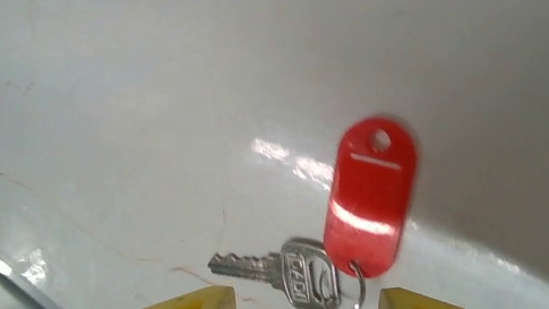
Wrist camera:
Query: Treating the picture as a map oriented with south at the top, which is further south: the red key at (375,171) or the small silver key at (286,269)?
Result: the red key
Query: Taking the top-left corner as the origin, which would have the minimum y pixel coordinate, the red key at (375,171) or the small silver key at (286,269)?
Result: the red key
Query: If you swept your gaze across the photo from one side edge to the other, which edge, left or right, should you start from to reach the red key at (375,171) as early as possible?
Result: right
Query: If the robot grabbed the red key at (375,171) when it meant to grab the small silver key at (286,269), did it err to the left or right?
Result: right
